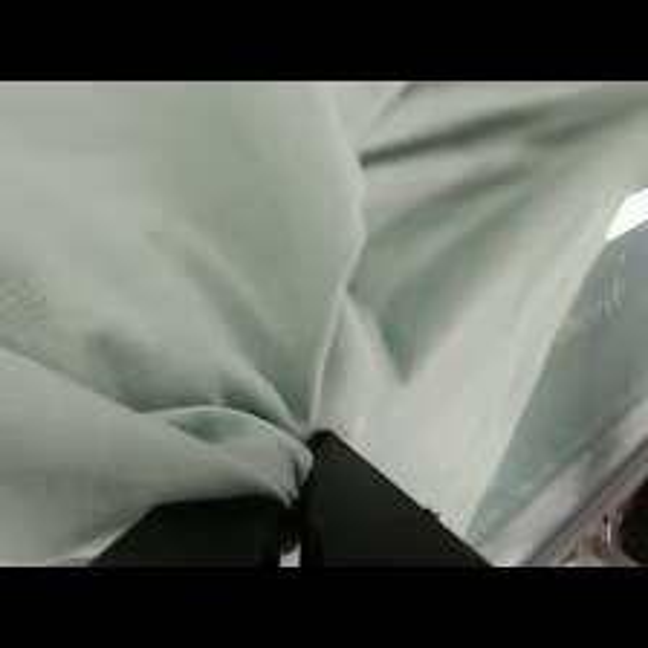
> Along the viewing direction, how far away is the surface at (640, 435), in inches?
About 22.7 in.
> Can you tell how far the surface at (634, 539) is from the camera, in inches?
About 23.7 in.
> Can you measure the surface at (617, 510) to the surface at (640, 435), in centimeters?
About 6.6 cm.
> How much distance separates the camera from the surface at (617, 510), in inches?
About 22.8 in.
